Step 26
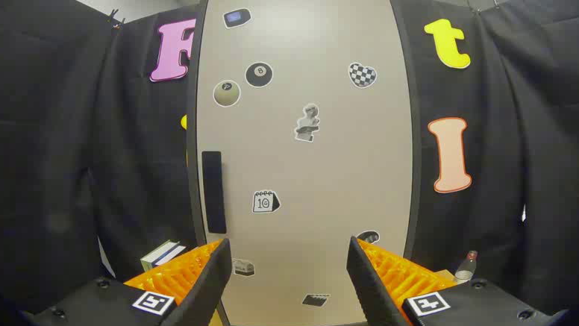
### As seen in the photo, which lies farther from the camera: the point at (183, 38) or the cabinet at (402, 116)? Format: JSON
{"estimate": "point at (183, 38)"}

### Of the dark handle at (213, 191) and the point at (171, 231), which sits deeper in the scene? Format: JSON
{"estimate": "point at (171, 231)"}

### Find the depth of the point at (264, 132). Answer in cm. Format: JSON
{"estimate_cm": 36.5}

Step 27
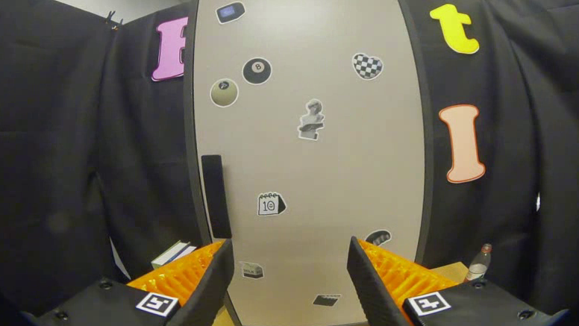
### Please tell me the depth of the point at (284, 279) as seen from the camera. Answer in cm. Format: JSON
{"estimate_cm": 38.4}

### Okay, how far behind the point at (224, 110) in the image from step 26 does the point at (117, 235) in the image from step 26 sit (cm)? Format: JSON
{"estimate_cm": 52.0}

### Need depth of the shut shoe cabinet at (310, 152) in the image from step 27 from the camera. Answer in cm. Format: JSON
{"estimate_cm": 34.7}

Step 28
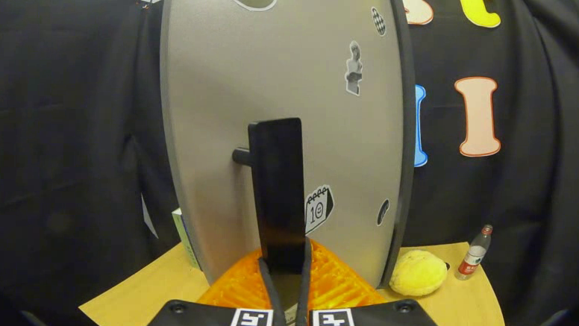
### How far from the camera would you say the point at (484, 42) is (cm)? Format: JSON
{"estimate_cm": 50.8}

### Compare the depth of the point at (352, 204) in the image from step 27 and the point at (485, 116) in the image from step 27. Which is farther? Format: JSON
{"estimate": "point at (485, 116) in the image from step 27"}

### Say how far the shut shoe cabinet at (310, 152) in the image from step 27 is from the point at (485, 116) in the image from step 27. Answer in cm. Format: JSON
{"estimate_cm": 81.0}

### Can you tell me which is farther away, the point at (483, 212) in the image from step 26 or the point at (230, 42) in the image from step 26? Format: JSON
{"estimate": "point at (483, 212) in the image from step 26"}

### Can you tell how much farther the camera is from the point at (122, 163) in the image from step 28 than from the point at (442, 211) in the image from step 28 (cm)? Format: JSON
{"estimate_cm": 19.2}

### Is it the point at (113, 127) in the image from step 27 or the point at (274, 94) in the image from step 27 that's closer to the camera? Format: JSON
{"estimate": "point at (274, 94) in the image from step 27"}

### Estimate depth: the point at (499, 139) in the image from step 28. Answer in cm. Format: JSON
{"estimate_cm": 57.4}

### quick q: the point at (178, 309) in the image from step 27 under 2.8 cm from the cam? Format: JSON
{"estimate": false}

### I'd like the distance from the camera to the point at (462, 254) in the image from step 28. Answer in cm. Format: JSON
{"estimate_cm": 62.4}

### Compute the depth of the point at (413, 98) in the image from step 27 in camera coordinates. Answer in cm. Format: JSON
{"estimate_cm": 32.8}

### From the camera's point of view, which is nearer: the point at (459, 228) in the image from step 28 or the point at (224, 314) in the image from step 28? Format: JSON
{"estimate": "point at (224, 314) in the image from step 28"}

